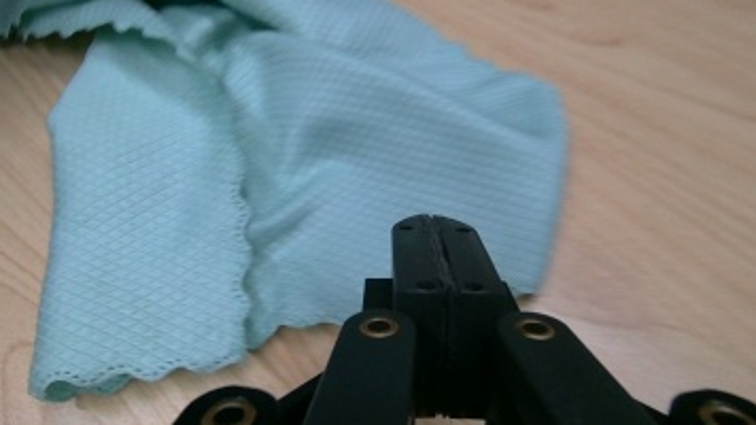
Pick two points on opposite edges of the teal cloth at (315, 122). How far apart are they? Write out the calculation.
Actual size ≈ 16.2 cm
Edge pixels: (56, 186), (512, 74)
Size in the image = √((512 - 56)² + (186 - 74)²) = 470 px
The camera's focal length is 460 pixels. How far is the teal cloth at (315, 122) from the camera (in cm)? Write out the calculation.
Distance = focal length × actual size / size in the image = 460 × 16.2 / 470 = 15.9 cm
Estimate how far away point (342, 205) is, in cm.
13.4
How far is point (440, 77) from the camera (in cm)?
17.1
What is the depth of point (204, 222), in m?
0.136
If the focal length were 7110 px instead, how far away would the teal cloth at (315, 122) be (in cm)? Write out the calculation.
Distance = focal length × actual size / size in the image = 7110 × 16.2 / 470 = 245.1 cm
